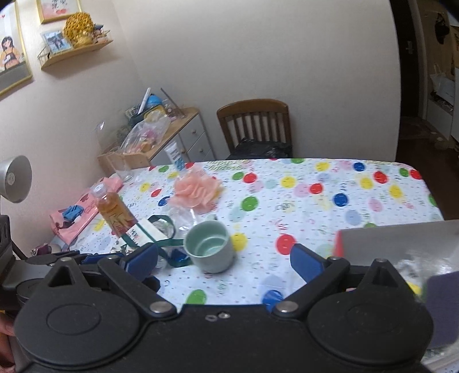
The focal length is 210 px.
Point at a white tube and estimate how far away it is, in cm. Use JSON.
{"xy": [175, 156], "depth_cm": 68.1}
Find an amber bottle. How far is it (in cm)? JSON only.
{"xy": [115, 212], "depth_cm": 45.2}
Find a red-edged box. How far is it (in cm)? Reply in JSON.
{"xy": [396, 241], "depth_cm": 25.0}
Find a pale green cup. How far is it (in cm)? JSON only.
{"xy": [209, 247], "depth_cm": 43.4}
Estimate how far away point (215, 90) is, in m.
1.184
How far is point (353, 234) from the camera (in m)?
0.269
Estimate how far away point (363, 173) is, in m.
0.486
